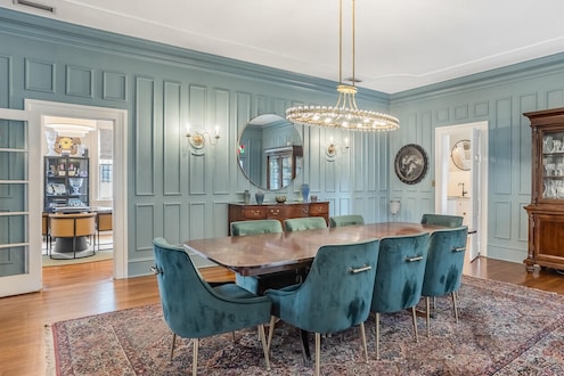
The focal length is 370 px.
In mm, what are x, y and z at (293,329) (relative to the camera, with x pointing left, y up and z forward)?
(-99, -1153, 3040)

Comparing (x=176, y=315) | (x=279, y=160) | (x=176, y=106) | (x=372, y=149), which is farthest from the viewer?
(x=372, y=149)

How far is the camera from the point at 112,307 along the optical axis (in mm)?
3693

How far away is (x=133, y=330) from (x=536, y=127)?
5239 millimetres

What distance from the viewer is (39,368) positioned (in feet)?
8.28

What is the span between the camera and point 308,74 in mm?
6042

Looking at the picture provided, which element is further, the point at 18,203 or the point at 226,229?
the point at 226,229

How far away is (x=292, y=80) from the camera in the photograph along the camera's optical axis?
6003 mm

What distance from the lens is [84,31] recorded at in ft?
14.3

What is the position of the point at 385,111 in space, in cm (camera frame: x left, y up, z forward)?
(-208, 154, 732)

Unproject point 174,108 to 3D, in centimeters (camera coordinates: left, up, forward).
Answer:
(140, 105, 506)

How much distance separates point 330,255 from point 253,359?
97 centimetres

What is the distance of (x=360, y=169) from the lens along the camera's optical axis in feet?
22.9

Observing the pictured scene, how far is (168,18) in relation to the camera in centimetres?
411

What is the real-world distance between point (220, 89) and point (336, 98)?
7.14 feet

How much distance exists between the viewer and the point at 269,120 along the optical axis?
19.1ft

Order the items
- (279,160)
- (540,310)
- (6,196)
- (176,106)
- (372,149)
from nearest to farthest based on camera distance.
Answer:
(540,310)
(6,196)
(176,106)
(279,160)
(372,149)

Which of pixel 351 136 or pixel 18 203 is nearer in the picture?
pixel 18 203

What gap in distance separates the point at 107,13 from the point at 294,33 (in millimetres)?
1988

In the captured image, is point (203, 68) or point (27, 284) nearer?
point (27, 284)

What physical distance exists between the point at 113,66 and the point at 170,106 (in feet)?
2.56

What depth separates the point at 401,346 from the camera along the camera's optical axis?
2668mm

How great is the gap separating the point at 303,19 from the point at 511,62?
325cm
